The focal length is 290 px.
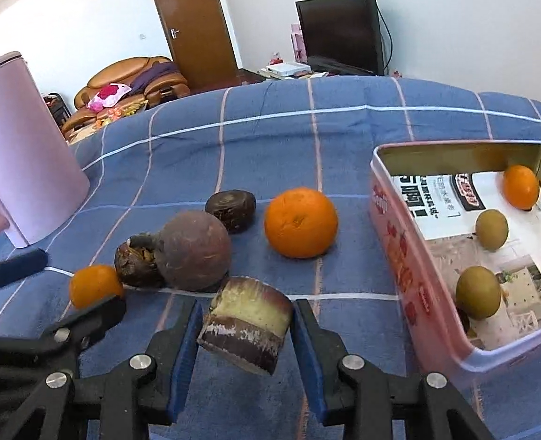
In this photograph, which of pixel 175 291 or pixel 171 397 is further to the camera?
pixel 175 291

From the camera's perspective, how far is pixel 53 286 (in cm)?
19.0

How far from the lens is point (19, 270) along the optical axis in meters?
0.144

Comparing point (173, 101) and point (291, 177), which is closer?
point (291, 177)

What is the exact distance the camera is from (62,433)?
0.039 metres

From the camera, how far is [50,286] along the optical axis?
7.52 inches

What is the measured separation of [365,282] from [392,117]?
0.162m

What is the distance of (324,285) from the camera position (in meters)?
0.163

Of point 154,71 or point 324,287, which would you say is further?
point 154,71

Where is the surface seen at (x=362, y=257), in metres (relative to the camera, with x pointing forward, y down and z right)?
(0.174, 0.023, 0.058)

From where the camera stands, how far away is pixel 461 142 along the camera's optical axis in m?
0.180

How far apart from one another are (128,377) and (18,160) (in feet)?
0.960

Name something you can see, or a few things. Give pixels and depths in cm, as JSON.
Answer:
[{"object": "pink tin box", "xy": [400, 257], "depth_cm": 14.5}]

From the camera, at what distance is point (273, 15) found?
228.3 centimetres

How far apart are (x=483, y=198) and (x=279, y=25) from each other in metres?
2.764

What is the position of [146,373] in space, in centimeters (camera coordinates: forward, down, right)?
(6.5, 4.2, -3.3)

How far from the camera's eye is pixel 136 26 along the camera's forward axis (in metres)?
2.982

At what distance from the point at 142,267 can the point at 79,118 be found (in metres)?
3.276
